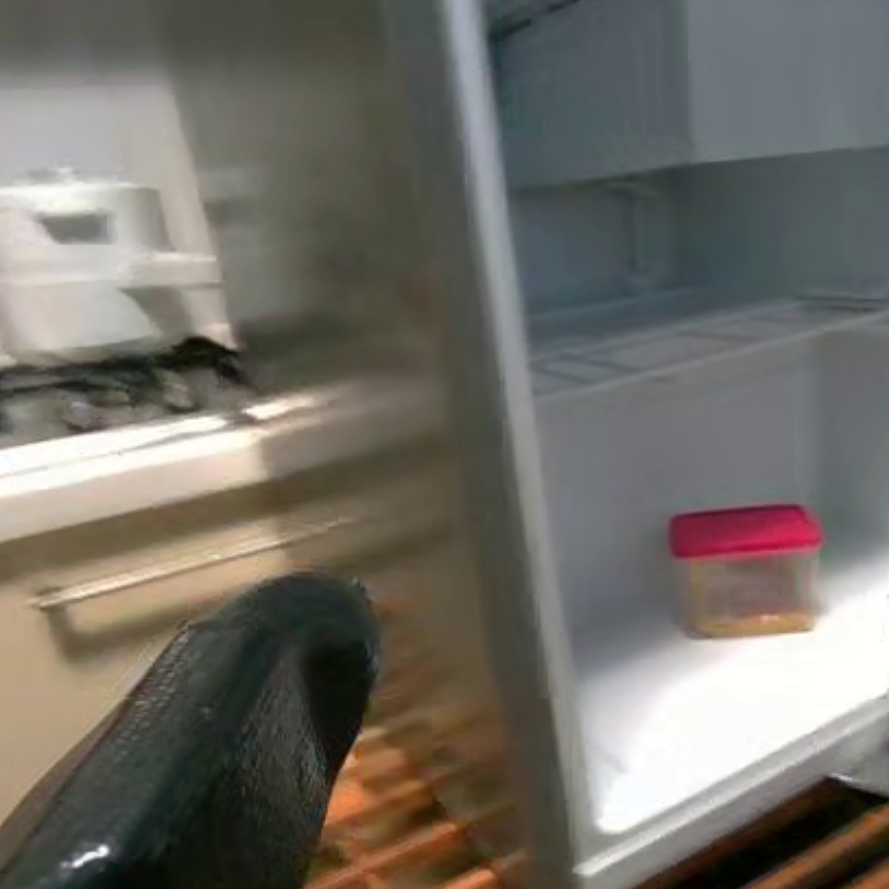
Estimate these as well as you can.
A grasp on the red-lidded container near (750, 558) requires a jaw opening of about 83 mm.
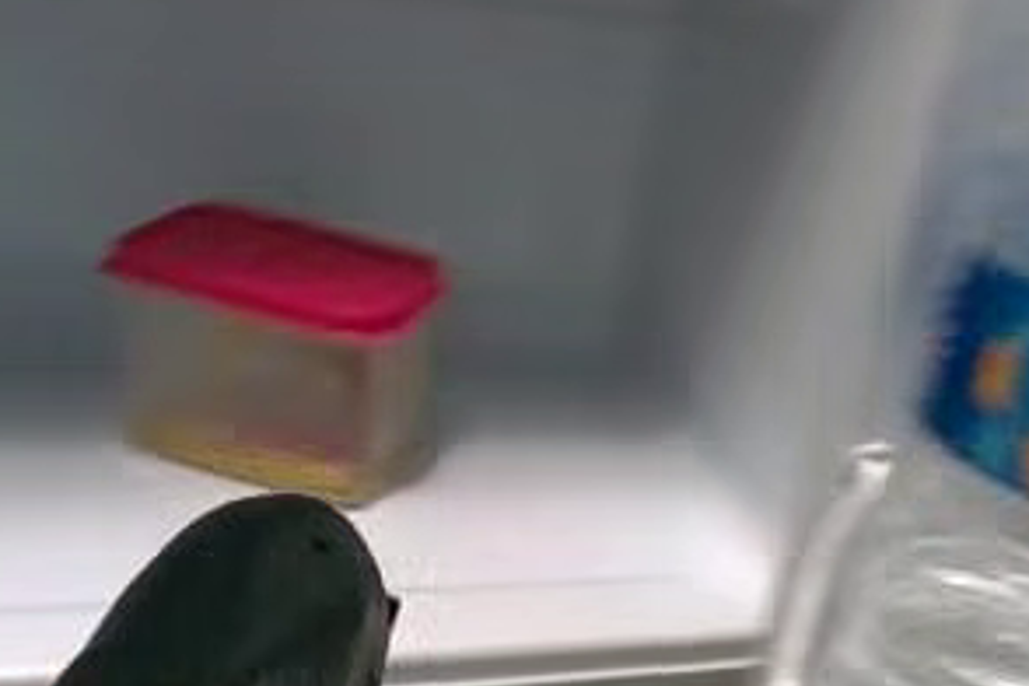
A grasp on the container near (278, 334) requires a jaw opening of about 92 mm.
